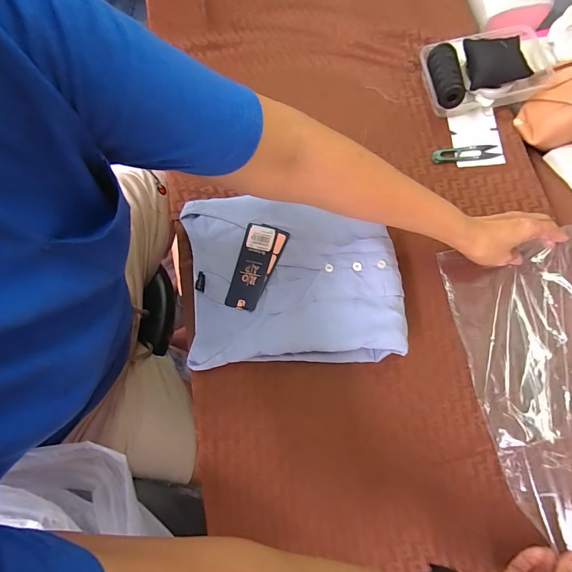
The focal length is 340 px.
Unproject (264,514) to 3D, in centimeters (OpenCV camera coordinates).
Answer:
(-2.5, 27.0, 40.4)

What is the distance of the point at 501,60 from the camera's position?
0.516 metres

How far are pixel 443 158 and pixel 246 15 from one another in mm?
407

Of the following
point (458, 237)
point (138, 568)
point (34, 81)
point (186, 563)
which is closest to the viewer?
point (34, 81)

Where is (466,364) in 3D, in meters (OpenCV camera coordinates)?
(0.238, 0.104, 0.453)

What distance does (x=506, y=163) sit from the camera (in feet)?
1.695

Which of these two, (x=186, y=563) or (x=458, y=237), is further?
(x=458, y=237)

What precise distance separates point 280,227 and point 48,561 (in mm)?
384

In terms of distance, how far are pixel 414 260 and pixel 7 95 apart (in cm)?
45.8

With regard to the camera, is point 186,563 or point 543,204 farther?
point 543,204

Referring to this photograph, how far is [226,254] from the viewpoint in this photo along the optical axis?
18.44 inches

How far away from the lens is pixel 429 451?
430mm

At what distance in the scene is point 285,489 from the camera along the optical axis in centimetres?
41.7

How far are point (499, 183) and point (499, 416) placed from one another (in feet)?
1.088

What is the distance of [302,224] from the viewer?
0.464 metres

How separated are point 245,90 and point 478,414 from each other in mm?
454

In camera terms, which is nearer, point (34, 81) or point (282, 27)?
point (34, 81)

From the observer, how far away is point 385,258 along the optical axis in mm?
439

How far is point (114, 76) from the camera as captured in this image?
0.705ft

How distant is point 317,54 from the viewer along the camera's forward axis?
569 mm

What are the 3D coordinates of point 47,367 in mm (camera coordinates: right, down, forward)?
(-194, 66, 278)

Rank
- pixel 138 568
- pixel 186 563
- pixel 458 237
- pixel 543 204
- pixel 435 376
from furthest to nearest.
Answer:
pixel 543 204 → pixel 435 376 → pixel 458 237 → pixel 186 563 → pixel 138 568

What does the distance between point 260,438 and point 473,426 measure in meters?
0.270
